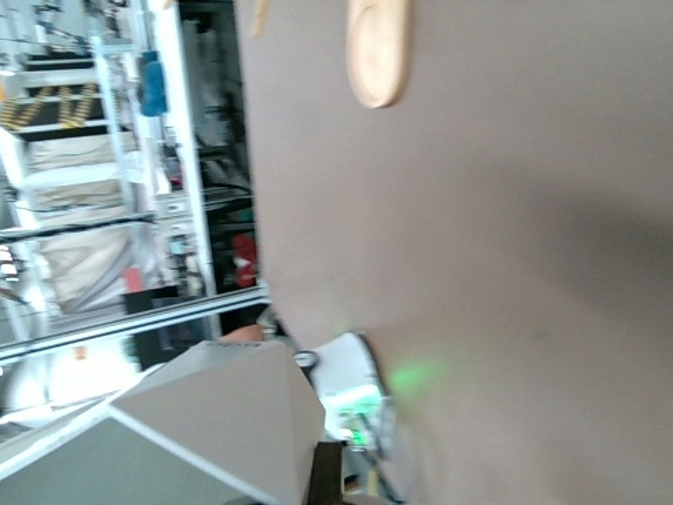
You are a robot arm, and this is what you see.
**Which of the spot at pixel [592, 417] or the spot at pixel [431, 252] is the shorter distance from the camera?**
the spot at pixel [592, 417]

**I want to know how far the spot at pixel [644, 198] is from the camera. Use inches.**
around 16.7 inches

**Tell me by how much the spot at pixel [377, 416] is farther from the camera than the spot at pixel [633, 392]. Use inches.**
around 21.8 inches

**Roughly how far is the spot at pixel [431, 252] from the spot at pixel [644, 198] in the actual scene (inches)?**
around 13.7 inches

**Of the spot at pixel [57, 501] and the spot at pixel [580, 302], which one is farther from the camera?**
the spot at pixel [580, 302]

**Report the point-to-point distance between the spot at pixel [592, 417] and the spot at pixel [57, 501]. Use inches.**
around 20.2 inches

